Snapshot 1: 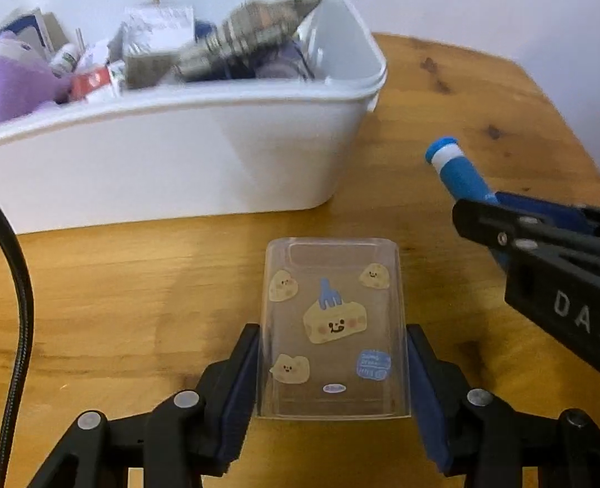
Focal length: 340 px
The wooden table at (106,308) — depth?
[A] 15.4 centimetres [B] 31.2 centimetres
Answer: [A] 15.4 centimetres
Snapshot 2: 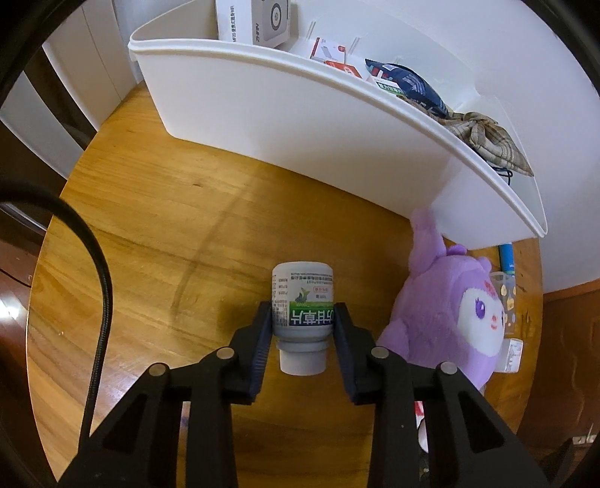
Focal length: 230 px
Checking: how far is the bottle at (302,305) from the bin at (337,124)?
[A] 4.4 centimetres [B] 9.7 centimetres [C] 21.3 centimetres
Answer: [B] 9.7 centimetres
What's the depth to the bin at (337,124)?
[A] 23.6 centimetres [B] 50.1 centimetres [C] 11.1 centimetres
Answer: [C] 11.1 centimetres
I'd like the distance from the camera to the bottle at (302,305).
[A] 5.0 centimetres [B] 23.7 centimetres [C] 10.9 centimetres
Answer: [C] 10.9 centimetres
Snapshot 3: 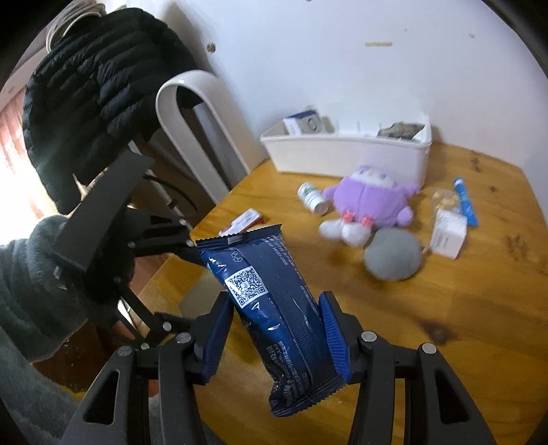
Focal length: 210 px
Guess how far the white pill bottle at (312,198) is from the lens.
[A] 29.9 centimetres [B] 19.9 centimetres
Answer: [A] 29.9 centimetres
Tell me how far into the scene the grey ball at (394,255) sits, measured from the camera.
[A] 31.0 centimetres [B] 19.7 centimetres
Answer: [B] 19.7 centimetres
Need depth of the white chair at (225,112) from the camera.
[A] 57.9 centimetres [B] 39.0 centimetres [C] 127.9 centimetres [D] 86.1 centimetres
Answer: [B] 39.0 centimetres
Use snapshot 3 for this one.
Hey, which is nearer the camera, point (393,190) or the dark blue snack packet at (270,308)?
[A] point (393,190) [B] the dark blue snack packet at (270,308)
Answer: [B] the dark blue snack packet at (270,308)
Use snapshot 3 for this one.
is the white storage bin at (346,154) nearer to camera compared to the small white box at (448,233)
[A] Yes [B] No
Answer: [B] No
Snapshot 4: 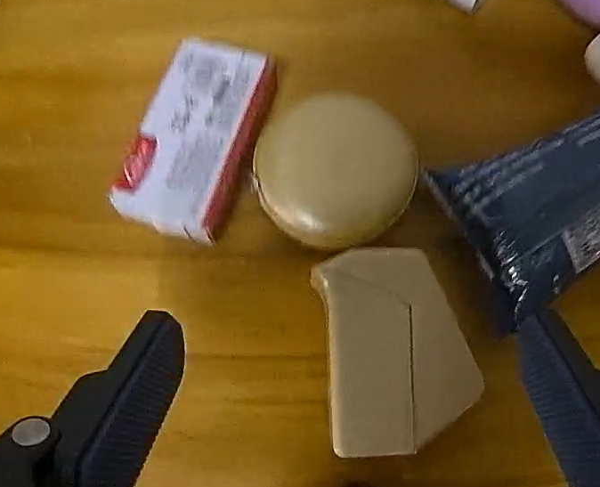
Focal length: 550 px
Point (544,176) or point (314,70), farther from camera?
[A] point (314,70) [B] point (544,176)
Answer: [A] point (314,70)
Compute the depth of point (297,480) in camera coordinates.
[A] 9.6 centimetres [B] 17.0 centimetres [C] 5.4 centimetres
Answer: [B] 17.0 centimetres
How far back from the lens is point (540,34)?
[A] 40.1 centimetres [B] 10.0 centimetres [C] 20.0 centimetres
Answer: [C] 20.0 centimetres
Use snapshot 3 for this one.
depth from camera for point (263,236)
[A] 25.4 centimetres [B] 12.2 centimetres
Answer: [B] 12.2 centimetres
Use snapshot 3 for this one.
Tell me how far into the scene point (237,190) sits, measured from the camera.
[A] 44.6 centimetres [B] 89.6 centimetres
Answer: [A] 44.6 centimetres
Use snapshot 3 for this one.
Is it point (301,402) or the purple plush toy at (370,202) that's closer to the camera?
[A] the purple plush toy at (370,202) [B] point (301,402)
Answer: [B] point (301,402)
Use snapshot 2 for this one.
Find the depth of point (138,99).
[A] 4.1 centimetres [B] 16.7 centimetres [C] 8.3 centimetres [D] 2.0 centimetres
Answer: [B] 16.7 centimetres
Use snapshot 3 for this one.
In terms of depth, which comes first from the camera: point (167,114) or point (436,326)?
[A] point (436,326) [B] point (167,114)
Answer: [A] point (436,326)
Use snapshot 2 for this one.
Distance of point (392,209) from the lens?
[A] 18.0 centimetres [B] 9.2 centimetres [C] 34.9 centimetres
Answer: [A] 18.0 centimetres
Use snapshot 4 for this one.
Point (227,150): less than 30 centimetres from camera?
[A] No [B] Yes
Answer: [B] Yes
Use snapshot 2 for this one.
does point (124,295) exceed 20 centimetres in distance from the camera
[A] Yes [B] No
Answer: [B] No
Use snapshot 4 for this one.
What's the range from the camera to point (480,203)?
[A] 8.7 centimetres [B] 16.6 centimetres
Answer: [B] 16.6 centimetres
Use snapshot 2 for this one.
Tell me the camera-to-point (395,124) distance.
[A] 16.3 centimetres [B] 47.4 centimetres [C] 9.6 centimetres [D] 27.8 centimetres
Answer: [C] 9.6 centimetres
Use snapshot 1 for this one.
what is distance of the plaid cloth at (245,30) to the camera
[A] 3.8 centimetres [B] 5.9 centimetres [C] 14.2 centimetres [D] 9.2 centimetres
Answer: [C] 14.2 centimetres
